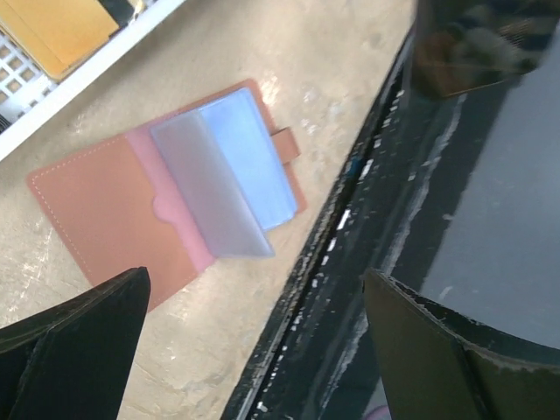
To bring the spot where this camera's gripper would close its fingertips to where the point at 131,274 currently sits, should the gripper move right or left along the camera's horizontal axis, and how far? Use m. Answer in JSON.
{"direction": "left", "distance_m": 0.041}

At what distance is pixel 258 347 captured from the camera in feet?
0.984

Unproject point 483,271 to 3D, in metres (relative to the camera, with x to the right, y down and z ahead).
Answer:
(0.208, 0.063, 0.386)

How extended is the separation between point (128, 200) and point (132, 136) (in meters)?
0.040

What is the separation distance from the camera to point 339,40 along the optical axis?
28.9 cm

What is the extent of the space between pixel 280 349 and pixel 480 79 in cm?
24.6

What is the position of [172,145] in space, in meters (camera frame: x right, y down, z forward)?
(-0.064, -0.039, 0.225)

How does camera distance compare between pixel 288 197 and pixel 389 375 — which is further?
pixel 288 197

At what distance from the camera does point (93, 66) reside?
187 mm

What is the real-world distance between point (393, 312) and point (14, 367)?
9.3cm

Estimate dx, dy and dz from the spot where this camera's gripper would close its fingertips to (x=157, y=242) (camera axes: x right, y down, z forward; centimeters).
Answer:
(-6.7, -0.5, 8.7)

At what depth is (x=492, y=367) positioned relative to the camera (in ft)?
0.204

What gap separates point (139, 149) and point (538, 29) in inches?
8.00

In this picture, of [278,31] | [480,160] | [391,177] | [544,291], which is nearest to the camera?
[278,31]

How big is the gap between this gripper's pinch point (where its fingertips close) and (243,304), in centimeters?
14.9

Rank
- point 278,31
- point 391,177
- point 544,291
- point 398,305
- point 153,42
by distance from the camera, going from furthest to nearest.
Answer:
point 544,291 → point 391,177 → point 278,31 → point 153,42 → point 398,305

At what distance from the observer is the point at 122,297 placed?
0.118 meters

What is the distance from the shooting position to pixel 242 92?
0.813 ft

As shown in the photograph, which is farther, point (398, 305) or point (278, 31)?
point (278, 31)

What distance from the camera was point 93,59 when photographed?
0.619ft

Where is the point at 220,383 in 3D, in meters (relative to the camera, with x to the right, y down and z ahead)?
(-0.047, 0.135, 0.290)

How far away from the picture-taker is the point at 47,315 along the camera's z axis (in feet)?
0.302

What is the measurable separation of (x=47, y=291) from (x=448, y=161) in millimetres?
334

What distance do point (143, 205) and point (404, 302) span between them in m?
0.175

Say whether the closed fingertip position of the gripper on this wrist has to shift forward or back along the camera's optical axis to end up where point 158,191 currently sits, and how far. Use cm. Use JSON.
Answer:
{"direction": "forward", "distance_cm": 8.9}

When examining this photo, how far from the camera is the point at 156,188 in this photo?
9.26 inches

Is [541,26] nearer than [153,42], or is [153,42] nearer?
[541,26]
